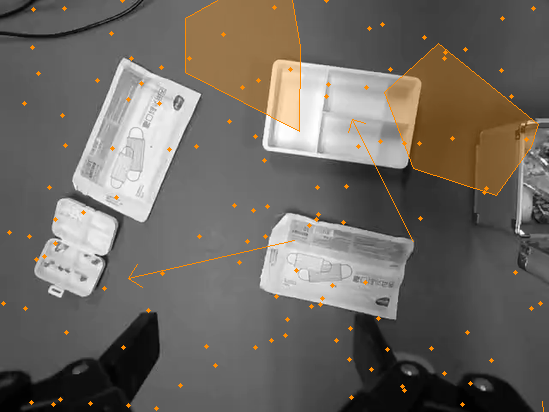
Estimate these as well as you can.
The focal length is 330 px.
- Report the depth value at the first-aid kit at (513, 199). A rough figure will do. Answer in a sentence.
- The distance from the camera to the first-aid kit at (513, 199) is 45 cm.
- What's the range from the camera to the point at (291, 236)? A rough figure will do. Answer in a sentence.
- The point at (291, 236) has a depth from the camera of 57 cm.
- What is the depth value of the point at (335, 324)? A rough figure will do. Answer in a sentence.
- The camera sees the point at (335, 324) at a depth of 59 cm.
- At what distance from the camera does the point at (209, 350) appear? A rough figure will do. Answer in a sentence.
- The point at (209, 350) appears at a camera distance of 61 cm.
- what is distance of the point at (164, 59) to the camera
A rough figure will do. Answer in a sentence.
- Seen from the camera, the point at (164, 59) lies at a depth of 56 cm.
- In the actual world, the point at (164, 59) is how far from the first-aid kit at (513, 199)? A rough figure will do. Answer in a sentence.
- The Euclidean distance from the point at (164, 59) to the first-aid kit at (513, 199) measures 58 cm.
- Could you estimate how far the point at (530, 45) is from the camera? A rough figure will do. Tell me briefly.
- The point at (530, 45) is at a depth of 54 cm.
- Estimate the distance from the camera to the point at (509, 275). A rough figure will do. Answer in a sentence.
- In this image, the depth of the point at (509, 275) is roughly 57 cm.
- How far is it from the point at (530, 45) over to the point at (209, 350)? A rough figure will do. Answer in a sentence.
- The direct distance between the point at (530, 45) and the point at (209, 350) works out to 75 cm.
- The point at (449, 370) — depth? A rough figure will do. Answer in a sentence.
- From the lens, the point at (449, 370) is about 59 cm away.
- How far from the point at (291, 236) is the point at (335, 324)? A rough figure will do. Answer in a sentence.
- Going straight from the point at (335, 324) to the point at (291, 236) covers 18 cm.
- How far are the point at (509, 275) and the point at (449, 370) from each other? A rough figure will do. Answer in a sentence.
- A straight line from the point at (509, 275) to the point at (449, 370) would be 20 cm long.
